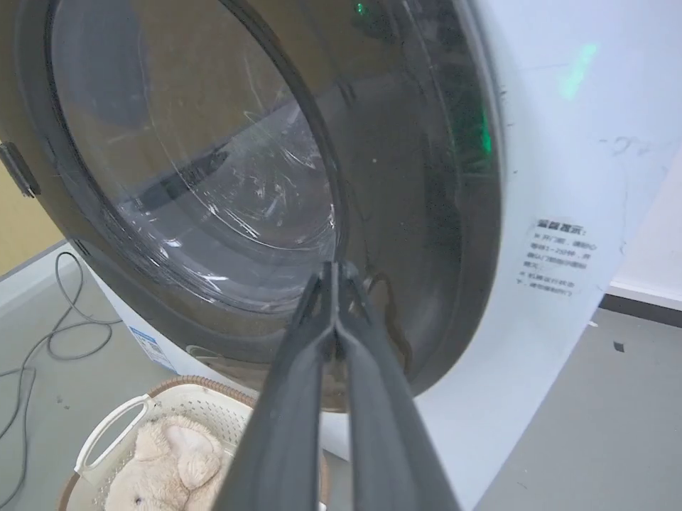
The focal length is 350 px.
Prompt: Checking: how far is pixel (x=82, y=354) from my camera right now?
Response: 0.728 m.

Prompt: what is distance of pixel (x=180, y=433) to the camera
Response: 0.481 m.

Prompt: Is the separation between pixel (x=158, y=432) and the camera under 0.7 m? (yes/no)
Response: Yes.

Prompt: When you look at this picture and think about how far things are from the camera, which would you say is nearer, pixel (x=46, y=286) or pixel (x=94, y=348)?
Response: Pixel (x=94, y=348).

Prompt: Which of pixel (x=572, y=476) and pixel (x=23, y=285) is at the front, depth-wise?
Response: Pixel (x=572, y=476).

